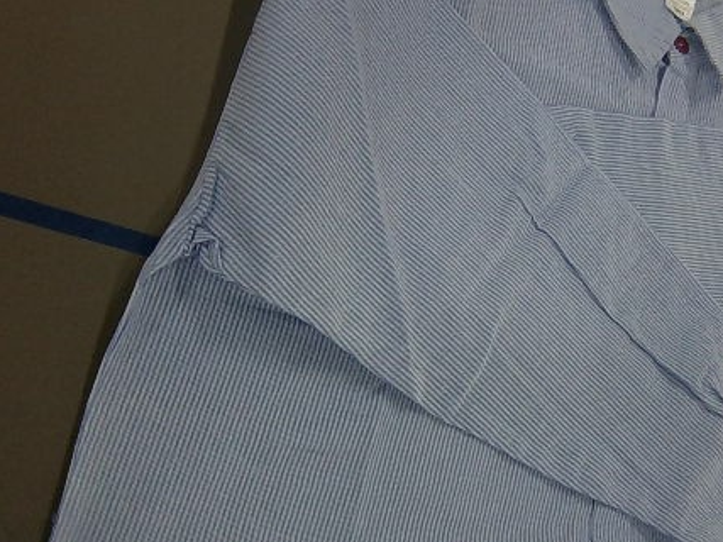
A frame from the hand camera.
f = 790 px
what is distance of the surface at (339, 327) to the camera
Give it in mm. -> About 380 mm
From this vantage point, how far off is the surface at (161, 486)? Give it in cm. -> About 35.2 cm
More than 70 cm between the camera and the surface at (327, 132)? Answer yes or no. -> No
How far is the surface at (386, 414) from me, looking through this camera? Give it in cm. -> About 39.3 cm
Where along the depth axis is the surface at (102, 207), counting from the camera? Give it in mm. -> About 366 mm
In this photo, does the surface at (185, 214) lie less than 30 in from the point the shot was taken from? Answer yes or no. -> Yes
